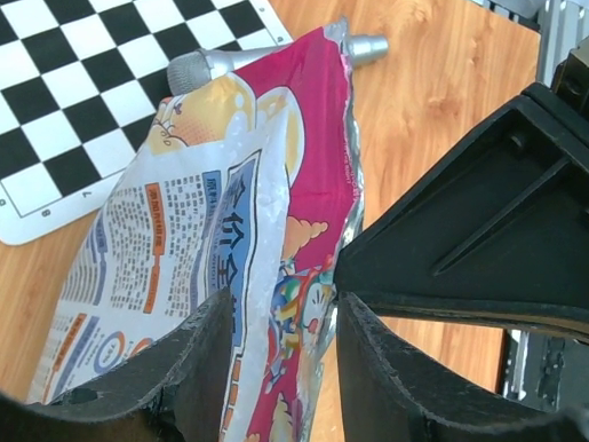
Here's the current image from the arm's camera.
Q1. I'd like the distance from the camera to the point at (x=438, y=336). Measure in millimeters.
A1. Around 492 millimeters

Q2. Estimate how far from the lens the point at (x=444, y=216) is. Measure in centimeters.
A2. Around 14.8 centimeters

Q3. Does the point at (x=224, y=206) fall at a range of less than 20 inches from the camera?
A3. Yes

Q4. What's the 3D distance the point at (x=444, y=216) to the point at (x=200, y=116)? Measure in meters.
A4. Around 0.131 meters

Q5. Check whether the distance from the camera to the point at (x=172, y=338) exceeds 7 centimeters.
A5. Yes

